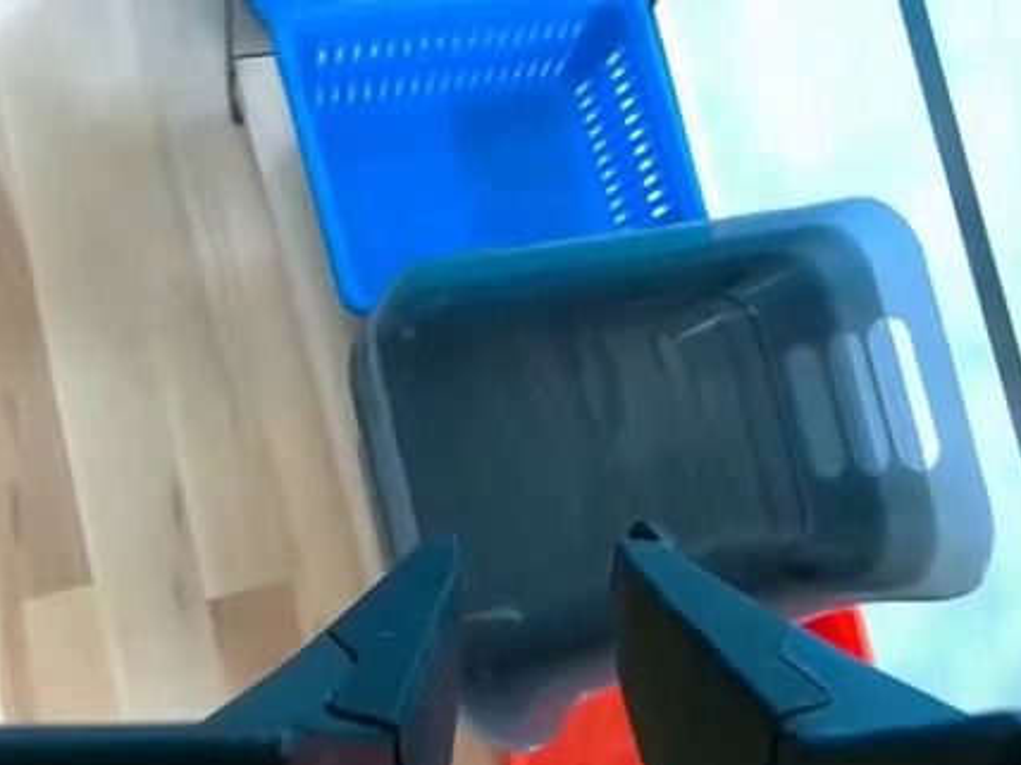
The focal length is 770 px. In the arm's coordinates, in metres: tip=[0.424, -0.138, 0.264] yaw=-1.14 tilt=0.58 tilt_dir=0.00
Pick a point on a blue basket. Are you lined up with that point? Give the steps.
Blue basket: at (492, 134)
Spot straight below the gripper: (341, 560)
Error right in the image ~ 0.069 m
Error up in the image ~ 0.217 m
Image right, in the arm's axes = (cos(yaw), sin(yaw)) = (cos(-1.14), sin(-1.14)) = (0.418, -0.909)
Image up, in the arm's axes = (-sin(yaw), cos(yaw)) = (0.909, 0.418)
Move = error right * image right + error up * image up = 0.069 * (0.418, -0.909) + 0.217 * (0.909, 0.418) = (0.226, 0.028) m
Target = tip + move = (0.424, -0.138) + (0.226, 0.028) = (0.650, -0.110) m
Distance to move = sqrt(0.226**2 + 0.028**2) = 0.228 m
Lined up (within 0.02 m)? 0.228 >= 0.02, so no
